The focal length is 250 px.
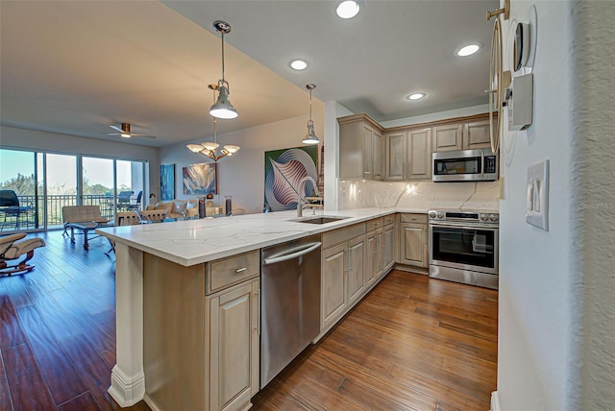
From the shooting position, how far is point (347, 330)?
6.75 ft

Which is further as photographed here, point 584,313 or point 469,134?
point 469,134

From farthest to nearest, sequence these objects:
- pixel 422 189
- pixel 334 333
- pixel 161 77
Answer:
pixel 422 189 → pixel 161 77 → pixel 334 333

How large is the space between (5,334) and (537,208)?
341 cm

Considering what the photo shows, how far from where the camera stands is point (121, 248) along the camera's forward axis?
1.39 metres

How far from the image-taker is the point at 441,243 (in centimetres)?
318

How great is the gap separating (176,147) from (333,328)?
800 centimetres

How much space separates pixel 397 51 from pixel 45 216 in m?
9.41

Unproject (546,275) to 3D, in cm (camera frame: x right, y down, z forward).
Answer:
(50, 15, 51)

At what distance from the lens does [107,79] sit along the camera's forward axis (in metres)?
3.44

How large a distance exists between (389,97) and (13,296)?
5.01m

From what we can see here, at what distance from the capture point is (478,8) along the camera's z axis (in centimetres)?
173

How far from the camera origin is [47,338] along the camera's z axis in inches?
75.9

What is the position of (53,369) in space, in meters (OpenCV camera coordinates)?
(-1.66, 1.07, 1.60)

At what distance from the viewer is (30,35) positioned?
8.21ft

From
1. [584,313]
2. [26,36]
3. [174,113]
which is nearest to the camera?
[584,313]

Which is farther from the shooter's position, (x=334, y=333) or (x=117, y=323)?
(x=334, y=333)

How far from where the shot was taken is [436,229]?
126 inches

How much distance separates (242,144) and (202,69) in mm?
3095

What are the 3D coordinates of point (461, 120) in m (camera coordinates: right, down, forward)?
(2.11, -1.16, 3.35)

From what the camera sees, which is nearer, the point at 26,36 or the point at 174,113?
the point at 26,36

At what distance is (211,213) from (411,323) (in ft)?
12.9

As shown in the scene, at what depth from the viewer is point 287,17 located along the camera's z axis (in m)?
1.81
